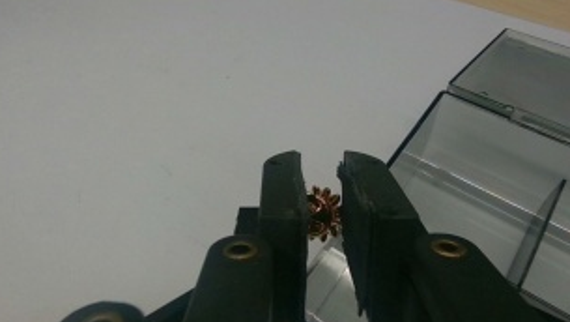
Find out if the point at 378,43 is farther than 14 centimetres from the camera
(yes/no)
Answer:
yes
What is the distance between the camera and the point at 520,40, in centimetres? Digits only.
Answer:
26.5
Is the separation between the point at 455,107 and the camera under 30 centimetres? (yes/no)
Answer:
yes
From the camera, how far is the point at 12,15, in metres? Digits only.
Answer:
0.347
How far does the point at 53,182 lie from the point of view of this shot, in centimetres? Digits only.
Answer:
22.7
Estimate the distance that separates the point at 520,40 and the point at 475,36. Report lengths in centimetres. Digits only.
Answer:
2.9
